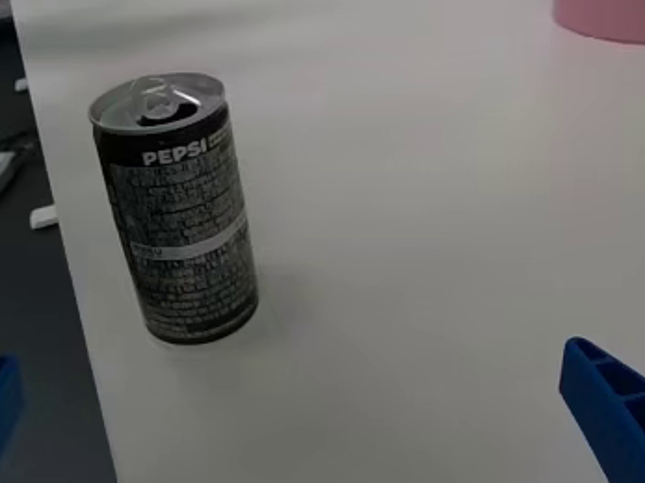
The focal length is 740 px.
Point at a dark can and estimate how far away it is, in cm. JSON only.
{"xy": [170, 162], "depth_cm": 26.1}
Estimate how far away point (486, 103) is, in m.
0.481
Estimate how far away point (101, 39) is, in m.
0.689
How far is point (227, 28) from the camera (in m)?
0.678
